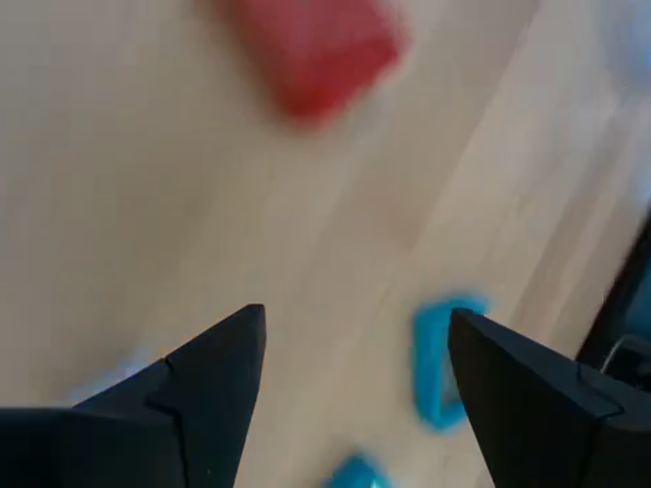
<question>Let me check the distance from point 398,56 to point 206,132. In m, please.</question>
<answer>Around 0.067 metres.</answer>
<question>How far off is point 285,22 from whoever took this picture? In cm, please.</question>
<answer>Point 285,22 sits about 12.5 centimetres away.</answer>
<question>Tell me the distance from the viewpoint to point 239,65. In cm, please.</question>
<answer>14.3 centimetres.</answer>
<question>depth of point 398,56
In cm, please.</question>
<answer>I'd say 14.3 centimetres.</answer>
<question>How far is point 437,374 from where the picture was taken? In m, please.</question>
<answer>The depth is 0.212 metres.</answer>
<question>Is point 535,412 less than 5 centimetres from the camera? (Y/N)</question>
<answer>N</answer>
